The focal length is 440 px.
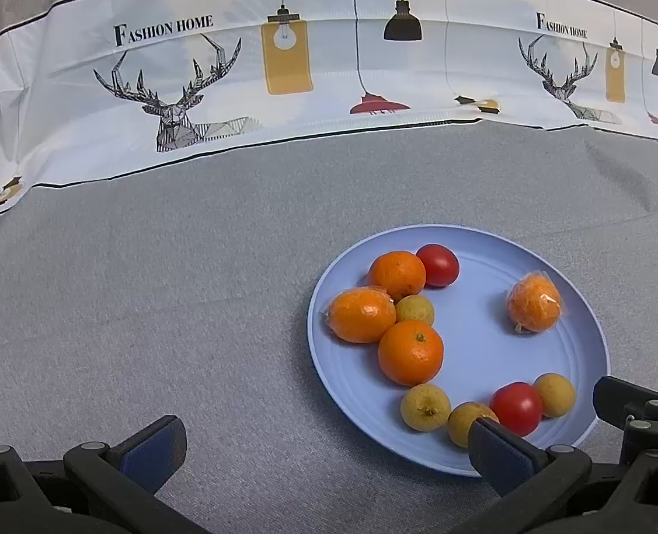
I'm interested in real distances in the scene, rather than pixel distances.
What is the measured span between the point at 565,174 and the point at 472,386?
32.8 cm

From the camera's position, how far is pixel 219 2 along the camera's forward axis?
1.543 feet

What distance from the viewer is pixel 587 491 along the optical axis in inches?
2.82

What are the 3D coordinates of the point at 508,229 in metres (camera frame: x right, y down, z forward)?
(0.161, -0.037, 0.368)

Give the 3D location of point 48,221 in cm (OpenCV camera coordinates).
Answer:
(-27.0, -5.1, 35.6)

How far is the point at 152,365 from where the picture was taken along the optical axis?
0.840ft

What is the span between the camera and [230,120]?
0.500m

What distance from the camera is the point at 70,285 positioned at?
0.994ft

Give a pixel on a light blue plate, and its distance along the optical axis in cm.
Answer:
[584, 335], 26.1 cm

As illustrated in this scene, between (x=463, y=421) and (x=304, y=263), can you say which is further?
(x=304, y=263)

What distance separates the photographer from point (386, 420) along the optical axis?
0.229 metres

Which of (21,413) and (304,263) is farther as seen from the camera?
(304,263)

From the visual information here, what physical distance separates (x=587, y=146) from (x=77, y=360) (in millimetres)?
592

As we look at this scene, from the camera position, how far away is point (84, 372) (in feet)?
0.809

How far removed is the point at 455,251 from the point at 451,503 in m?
0.191

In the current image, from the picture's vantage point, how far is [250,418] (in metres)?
0.232

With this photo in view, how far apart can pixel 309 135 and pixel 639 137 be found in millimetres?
564

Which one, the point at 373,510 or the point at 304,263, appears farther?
the point at 304,263
